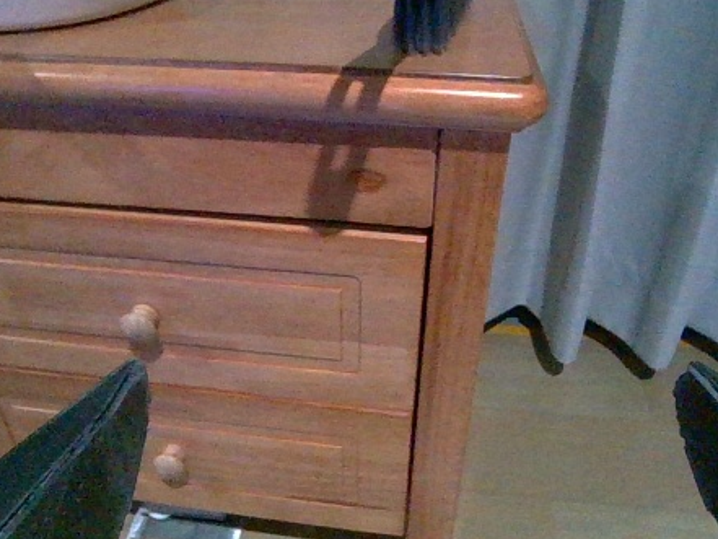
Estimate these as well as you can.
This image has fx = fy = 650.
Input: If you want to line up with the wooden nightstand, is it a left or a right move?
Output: left
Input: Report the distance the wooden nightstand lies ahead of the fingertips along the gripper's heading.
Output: 10 inches
